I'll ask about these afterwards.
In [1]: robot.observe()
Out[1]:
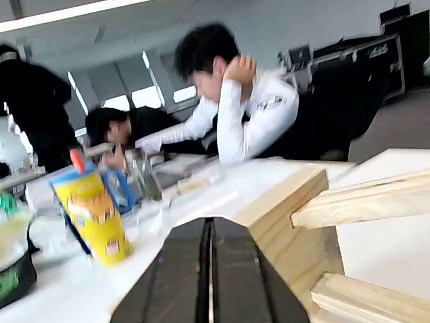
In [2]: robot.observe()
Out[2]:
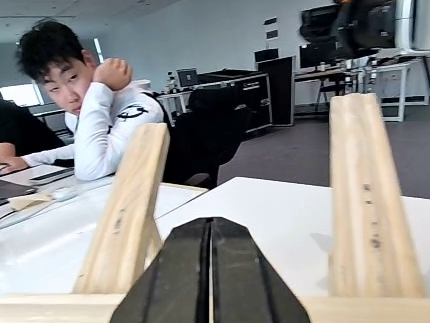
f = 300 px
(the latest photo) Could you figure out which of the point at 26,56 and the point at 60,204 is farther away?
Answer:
Measured from the camera, the farther of the point at 26,56 and the point at 60,204 is the point at 26,56.
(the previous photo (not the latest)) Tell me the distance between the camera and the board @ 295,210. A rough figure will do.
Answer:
The board @ 295,210 appears at a camera distance of 215 millimetres.
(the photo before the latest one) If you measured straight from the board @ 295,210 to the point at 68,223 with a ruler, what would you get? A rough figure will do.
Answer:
From the board @ 295,210 to the point at 68,223 it is 512 millimetres.
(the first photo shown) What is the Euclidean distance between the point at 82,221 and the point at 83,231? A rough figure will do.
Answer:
Going straight from the point at 82,221 to the point at 83,231 covers 23 millimetres.
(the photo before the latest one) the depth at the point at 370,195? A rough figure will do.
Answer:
The distance from the camera to the point at 370,195 is 164 millimetres.
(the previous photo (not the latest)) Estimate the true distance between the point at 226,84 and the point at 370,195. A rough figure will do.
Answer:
Taking depth into account, the point at 226,84 and the point at 370,195 are 914 millimetres apart.
